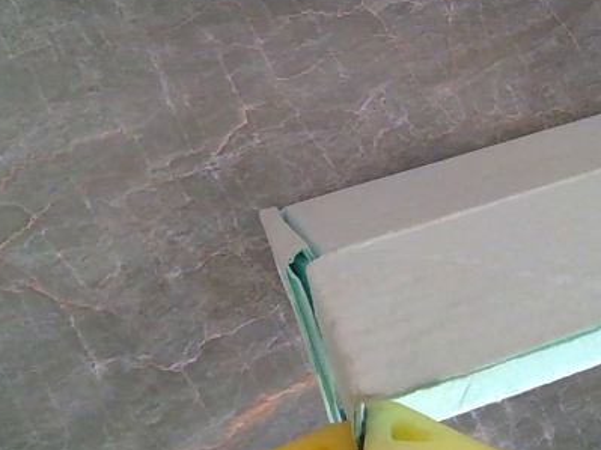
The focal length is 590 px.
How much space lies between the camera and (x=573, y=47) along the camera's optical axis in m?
0.224

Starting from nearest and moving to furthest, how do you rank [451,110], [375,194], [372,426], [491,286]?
[372,426] → [491,286] → [375,194] → [451,110]

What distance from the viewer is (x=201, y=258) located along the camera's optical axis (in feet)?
0.684

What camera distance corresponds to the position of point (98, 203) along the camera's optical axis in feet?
0.664

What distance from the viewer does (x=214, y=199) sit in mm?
208

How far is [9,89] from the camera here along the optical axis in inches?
7.73

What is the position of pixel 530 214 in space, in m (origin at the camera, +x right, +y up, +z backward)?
(0.050, 0.002, -0.124)

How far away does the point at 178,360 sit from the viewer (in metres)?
0.209

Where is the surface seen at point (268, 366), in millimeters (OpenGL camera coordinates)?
(-11, -51, -214)

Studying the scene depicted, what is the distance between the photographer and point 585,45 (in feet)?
0.739

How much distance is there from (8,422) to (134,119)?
10.8cm

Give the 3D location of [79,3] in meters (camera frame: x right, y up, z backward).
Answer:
(-0.071, 0.072, -0.198)

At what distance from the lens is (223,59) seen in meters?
0.205

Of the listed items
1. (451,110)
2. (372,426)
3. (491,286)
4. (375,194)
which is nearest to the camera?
(372,426)

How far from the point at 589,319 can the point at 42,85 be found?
0.176 meters

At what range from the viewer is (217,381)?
0.695 ft

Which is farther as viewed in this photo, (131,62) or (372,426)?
(131,62)

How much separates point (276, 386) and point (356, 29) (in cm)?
13.2

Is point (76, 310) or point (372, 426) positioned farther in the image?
point (76, 310)

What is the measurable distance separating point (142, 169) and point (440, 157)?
0.350 feet

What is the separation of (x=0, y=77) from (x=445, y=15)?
153 millimetres

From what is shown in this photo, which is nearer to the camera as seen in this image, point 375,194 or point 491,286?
point 491,286

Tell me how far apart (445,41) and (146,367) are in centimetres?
15.9
